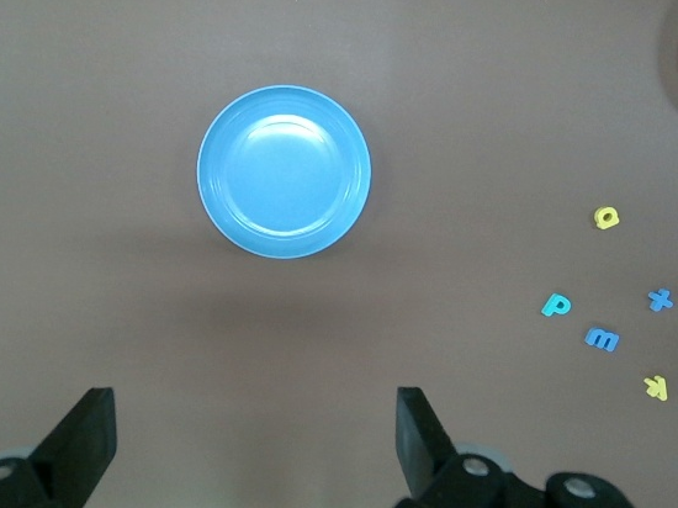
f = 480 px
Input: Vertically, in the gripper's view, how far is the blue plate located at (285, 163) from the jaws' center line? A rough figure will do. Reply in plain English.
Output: For the arm to point straight at the blue plate, its up/down shift in the gripper's own frame is 90 millimetres up.
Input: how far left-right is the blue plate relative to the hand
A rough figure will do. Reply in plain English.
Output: The side offset from the fingertips to the blue plate works out to 7 millimetres to the right.
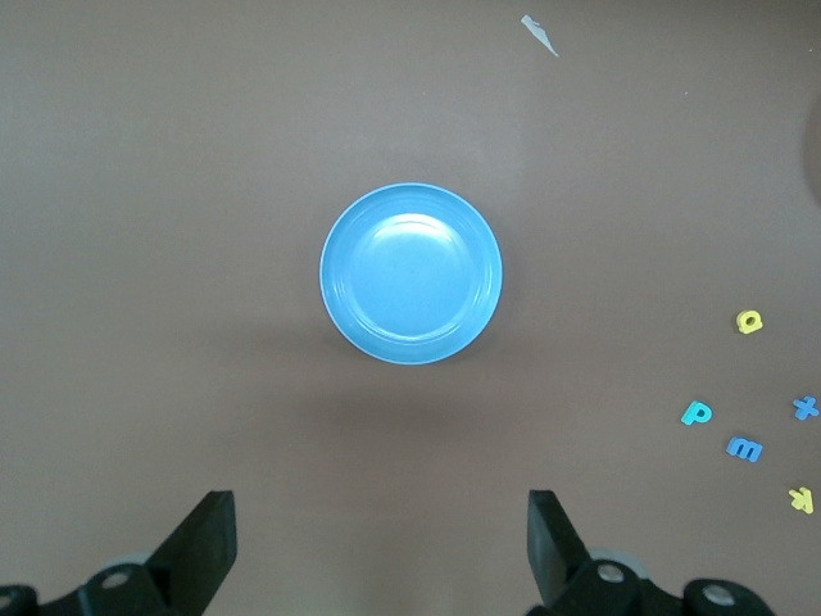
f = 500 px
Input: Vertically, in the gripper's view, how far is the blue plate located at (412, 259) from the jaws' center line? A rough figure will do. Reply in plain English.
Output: For the arm to point straight at the blue plate, its up/down shift in the gripper's own frame is 87 millimetres up.
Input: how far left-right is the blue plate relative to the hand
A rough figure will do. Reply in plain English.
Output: The side offset from the fingertips to the blue plate works out to 7 millimetres to the right.
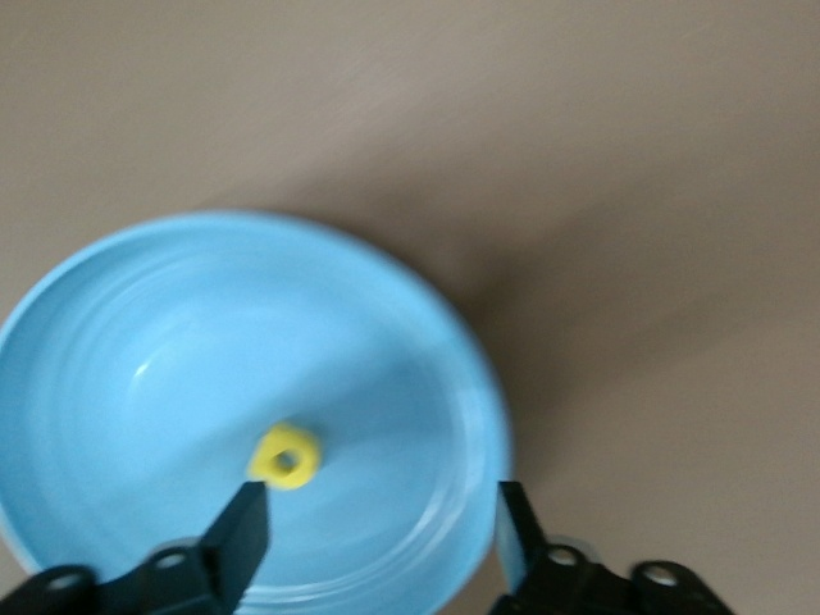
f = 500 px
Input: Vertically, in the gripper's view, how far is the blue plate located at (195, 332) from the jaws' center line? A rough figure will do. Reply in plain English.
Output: For the arm to point straight at the blue plate, its up/down shift in the gripper's own frame is 52 millimetres up.
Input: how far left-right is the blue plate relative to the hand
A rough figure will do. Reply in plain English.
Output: The side offset from the fingertips to the blue plate works out to 74 millimetres to the left.
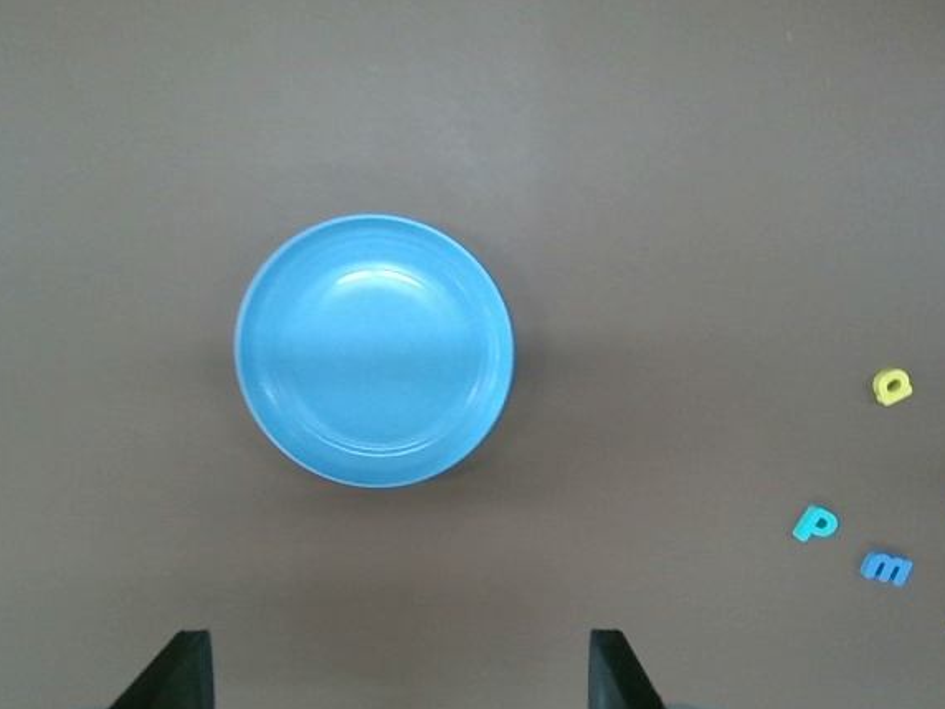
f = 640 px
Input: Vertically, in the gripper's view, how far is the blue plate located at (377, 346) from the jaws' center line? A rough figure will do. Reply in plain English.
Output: For the arm to point straight at the blue plate, its up/down shift in the gripper's own frame is 76 millimetres up.
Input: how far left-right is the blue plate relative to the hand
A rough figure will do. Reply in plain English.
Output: The side offset from the fingertips to the blue plate works out to 39 millimetres to the left.
